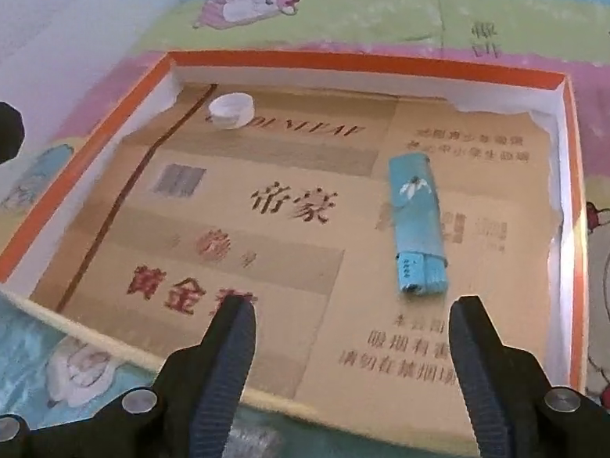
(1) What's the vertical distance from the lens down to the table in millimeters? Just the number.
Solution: 199
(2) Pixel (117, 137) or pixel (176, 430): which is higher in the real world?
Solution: pixel (176, 430)
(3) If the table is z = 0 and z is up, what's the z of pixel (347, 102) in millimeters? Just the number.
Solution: 0
